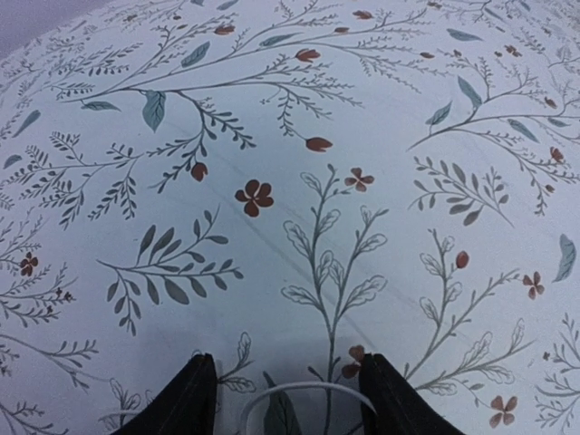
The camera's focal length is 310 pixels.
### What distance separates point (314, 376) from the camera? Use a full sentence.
Point (314, 376) is at a depth of 96 mm.

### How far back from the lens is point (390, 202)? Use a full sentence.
The depth of point (390, 202) is 125 mm.

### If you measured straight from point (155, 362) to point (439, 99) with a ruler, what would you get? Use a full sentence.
The distance of point (155, 362) from point (439, 99) is about 190 mm.

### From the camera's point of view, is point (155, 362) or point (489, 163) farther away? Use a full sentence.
Comparing point (155, 362) and point (489, 163), the more distant object is point (489, 163).

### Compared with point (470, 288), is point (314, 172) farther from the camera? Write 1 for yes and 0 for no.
1

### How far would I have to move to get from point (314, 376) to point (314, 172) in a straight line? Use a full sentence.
distance from point (314, 376) to point (314, 172) is roughly 83 mm

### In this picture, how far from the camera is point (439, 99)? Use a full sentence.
The distance between the lens and point (439, 99) is 152 mm.

